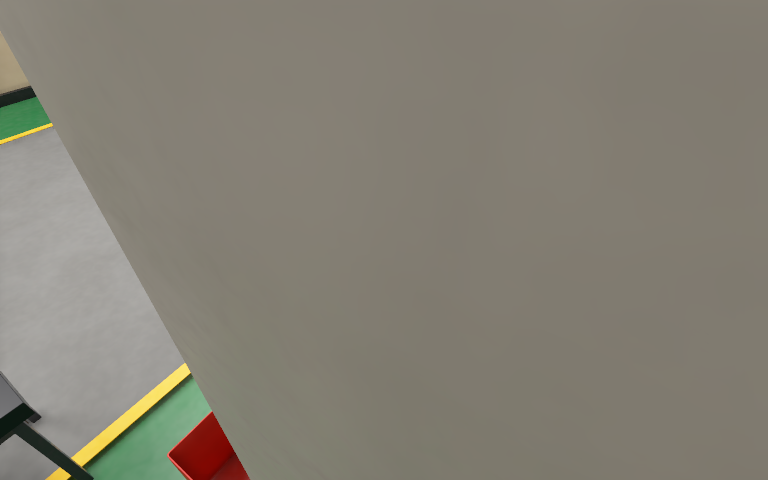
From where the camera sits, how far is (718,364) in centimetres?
10.6

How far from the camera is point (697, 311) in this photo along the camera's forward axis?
101 mm

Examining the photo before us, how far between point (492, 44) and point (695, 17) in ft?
0.12

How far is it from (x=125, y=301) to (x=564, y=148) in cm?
230.8

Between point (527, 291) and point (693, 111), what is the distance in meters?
0.07

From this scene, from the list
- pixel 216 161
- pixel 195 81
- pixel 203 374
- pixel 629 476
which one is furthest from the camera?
pixel 203 374

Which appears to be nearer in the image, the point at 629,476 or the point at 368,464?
the point at 629,476

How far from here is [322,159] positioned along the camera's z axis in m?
0.15

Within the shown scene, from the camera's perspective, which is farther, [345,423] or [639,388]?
[345,423]

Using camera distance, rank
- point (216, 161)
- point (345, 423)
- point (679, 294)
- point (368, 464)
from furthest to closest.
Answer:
point (368, 464) > point (345, 423) > point (216, 161) > point (679, 294)

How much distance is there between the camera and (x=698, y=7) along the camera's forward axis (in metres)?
0.07

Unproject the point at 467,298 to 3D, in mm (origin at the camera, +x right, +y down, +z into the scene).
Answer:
(30, 21, 148)

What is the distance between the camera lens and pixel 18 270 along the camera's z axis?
2128 millimetres

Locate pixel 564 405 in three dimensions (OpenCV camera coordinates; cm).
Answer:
(6.5, 6.0, 14.9)

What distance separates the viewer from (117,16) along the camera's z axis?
7.02 inches

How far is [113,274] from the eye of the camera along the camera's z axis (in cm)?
211.8

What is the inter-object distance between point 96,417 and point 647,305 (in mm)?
1979

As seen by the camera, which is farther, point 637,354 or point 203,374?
point 203,374

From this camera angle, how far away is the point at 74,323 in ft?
6.20

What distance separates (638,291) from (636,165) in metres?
0.04

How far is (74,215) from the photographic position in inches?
97.09

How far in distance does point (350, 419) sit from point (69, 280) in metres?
2.38

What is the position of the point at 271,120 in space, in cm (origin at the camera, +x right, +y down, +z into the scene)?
(-4.3, -4.5, 15.7)
